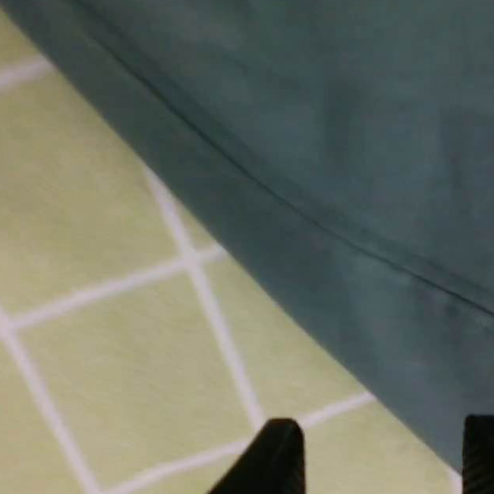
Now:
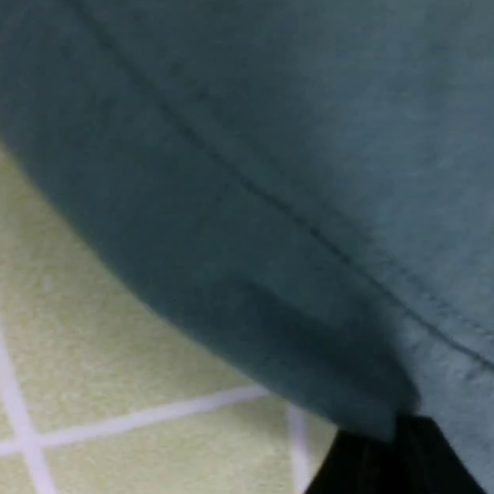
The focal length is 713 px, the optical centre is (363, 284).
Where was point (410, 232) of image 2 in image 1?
[485, 270]
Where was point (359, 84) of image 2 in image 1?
[430, 193]
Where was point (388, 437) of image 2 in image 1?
on the gripper
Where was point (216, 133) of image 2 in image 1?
[358, 240]
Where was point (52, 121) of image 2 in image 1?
[275, 255]
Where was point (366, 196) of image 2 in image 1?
[452, 254]
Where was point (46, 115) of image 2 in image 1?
[272, 253]
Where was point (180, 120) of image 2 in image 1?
[338, 238]
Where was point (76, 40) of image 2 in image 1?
[280, 212]
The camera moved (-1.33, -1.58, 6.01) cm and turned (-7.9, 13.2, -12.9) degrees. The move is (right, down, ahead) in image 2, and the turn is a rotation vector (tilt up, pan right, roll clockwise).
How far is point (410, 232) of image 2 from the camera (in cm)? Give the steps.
Match in image 1: (485, 270)
Lens distortion: small
Corrected for the turn = (485, 270) rotated by (7.9, -13.2, 12.9) degrees = (332, 181)
Disparity in x = 332 - 410 = -78 px
Pixels from centre = 332 - 363 = -31 px
Depth = (focal length * move right - pixels from centre * move ahead) / disparity = (713 * (-1.33) - (-31) * 6.01) / (-78) = (-948.29 - (-186.31)) / (-78) = -761.98 / (-78) = 9.8 cm
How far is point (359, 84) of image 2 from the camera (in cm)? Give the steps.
Match in image 1: (430, 193)
Lens distortion: small
Corrected for the turn = (430, 193) rotated by (7.9, -13.2, 12.9) degrees = (296, 90)
Disparity in x = 296 - 359 = -63 px
Pixels from centre = 296 - 363 = -67 px
Depth = (focal length * move right - pixels from centre * move ahead) / disparity = (713 * (-1.33) - (-67) * 6.01) / (-63) = (-948.29 - (-402.67)) / (-63) = -545.62 / (-63) = 8.7 cm
